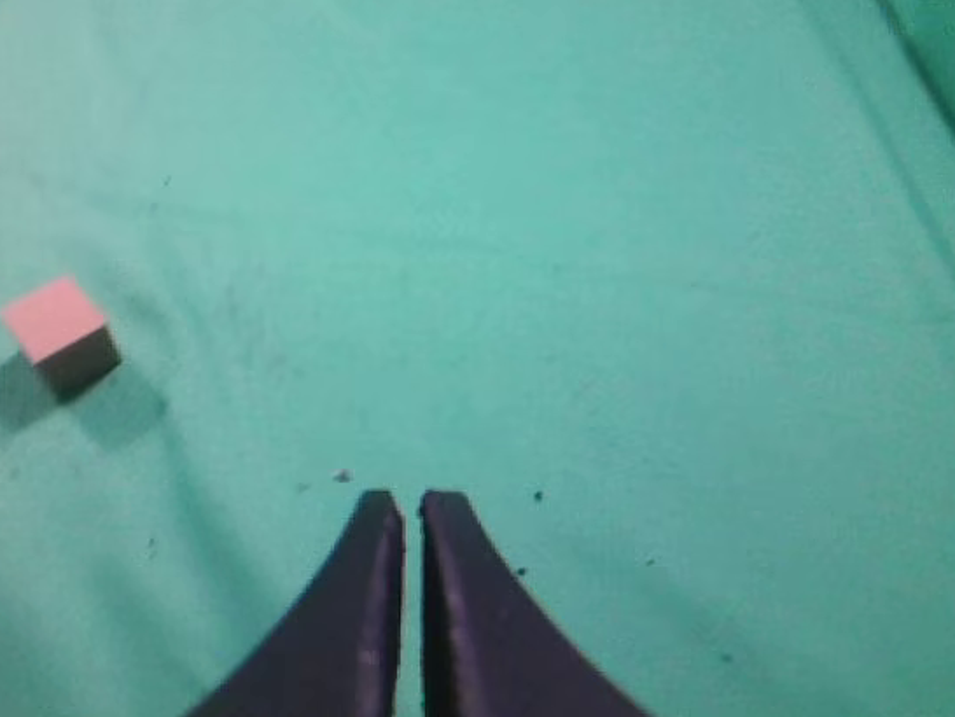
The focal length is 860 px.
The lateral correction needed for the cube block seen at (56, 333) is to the left.
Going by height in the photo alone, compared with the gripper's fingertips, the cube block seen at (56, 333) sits higher.
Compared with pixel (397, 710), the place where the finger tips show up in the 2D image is higher.
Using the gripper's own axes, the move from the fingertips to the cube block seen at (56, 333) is 126 mm to the left, 66 mm down and 192 mm forward.
